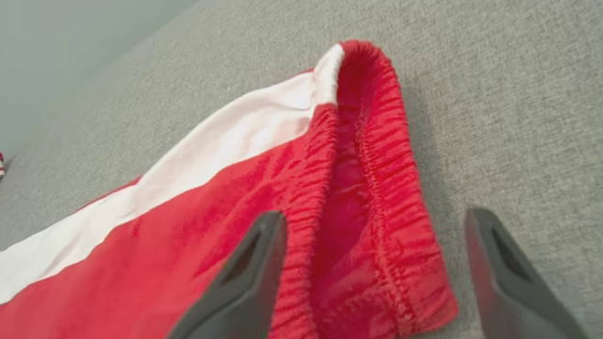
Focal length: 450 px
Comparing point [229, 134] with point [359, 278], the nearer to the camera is point [359, 278].
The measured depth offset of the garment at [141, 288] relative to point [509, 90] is 2.5 inches.
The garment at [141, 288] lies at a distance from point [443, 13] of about 6.7 inches.
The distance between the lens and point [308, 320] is 4.7 inches.
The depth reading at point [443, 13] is 6.7 inches.
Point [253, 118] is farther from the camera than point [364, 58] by 1.5 inches.
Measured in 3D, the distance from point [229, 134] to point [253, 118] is 0.6 inches.
